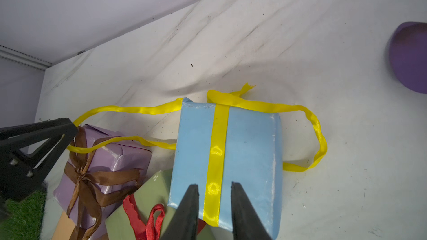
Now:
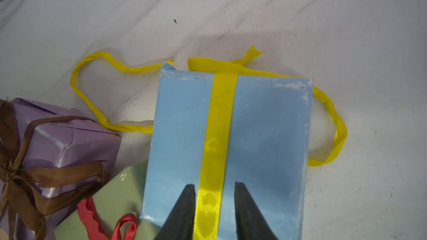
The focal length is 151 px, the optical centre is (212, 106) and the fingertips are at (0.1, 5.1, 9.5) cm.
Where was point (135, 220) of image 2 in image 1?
[163, 208]
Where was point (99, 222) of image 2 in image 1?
[138, 212]
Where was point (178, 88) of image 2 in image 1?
[193, 114]
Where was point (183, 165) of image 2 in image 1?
[196, 166]
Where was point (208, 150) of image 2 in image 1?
[212, 153]
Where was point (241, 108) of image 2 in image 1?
[233, 126]
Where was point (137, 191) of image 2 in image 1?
[165, 188]
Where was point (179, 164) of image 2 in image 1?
[193, 165]
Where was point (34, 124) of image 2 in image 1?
[98, 142]
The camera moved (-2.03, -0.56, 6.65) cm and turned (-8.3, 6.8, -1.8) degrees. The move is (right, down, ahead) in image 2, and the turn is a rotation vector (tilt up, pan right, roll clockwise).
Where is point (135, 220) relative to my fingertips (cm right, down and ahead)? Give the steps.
Same point in image 1: (163, 208)
Lens distortion: small
With the camera's turn undone = (163, 208) rotated by (8.3, -6.8, 1.8) degrees = (145, 181)
Parallax in y = 181 - 220 = -39 px
Pixels from centre = 181 - 106 = 75 px
Depth = (focal length · move down - pixels from centre · move ahead) / parallax = (151 · (-0.56) - 75 · 6.65) / (-39) = (-84.56 - 498.75) / (-39) = -583.31 / (-39) = 15.0 cm
Right of the camera ≈ -7.7 cm
Down from the camera ≈ 10.6 cm
From the fingertips = (right, down, depth) - fingertips = (-7.7, 10.6, 15.0) - (0.1, 5.1, 9.5) = (-7.8, 5.5, 5.5) cm
Is that point where the fingertips would close? no
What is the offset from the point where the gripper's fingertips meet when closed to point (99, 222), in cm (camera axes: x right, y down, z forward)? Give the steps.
Same point in image 1: (138, 212)
Lens distortion: small
With the camera's turn undone = (138, 212) rotated by (8.3, -6.8, 1.8) degrees = (119, 185)
Parallax in y = 185 - 222 = -37 px
Pixels from centre = 185 - 106 = 79 px
Depth = (focal length · move down - pixels from centre · move ahead) / parallax = (151 · (-0.56) - 79 · 6.65) / (-37) = (-84.56 - 525.35) / (-37) = -609.91 / (-37) = 16.5 cm
Right of the camera ≈ -12.4 cm
Down from the camera ≈ 11.9 cm
From the fingertips = (right, down, depth) - fingertips = (-12.4, 11.9, 16.5) - (0.1, 5.1, 9.5) = (-12.5, 6.8, 7.0) cm
Is that point where the fingertips would close? no
